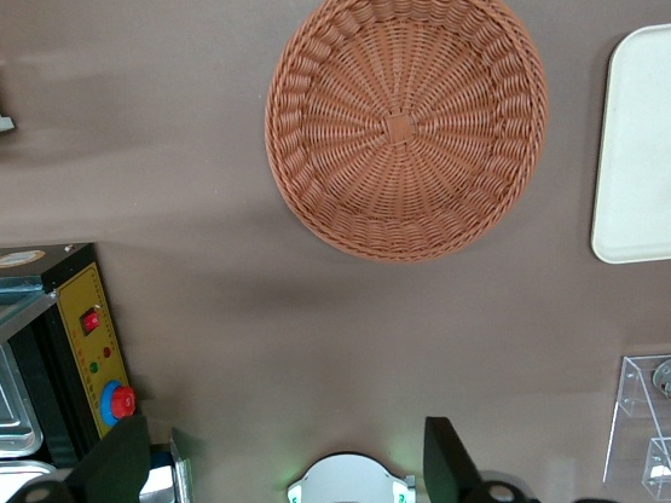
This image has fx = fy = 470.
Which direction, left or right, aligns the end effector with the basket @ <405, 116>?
right
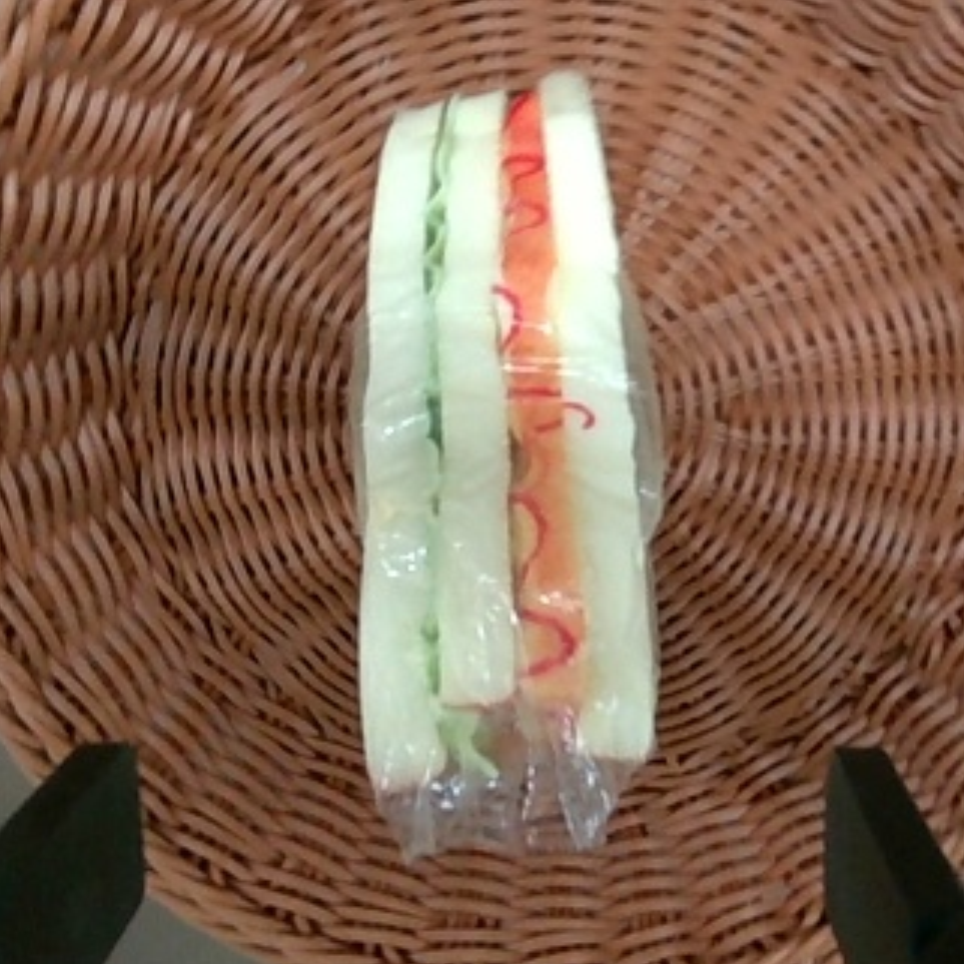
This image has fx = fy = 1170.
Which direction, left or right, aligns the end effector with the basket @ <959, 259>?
right
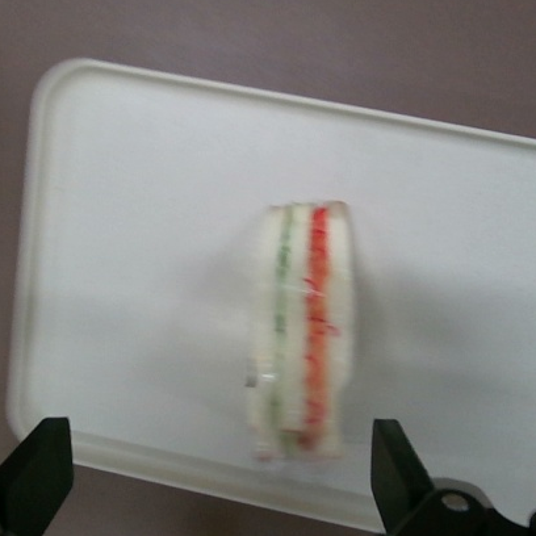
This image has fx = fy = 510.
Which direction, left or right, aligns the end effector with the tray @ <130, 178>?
left
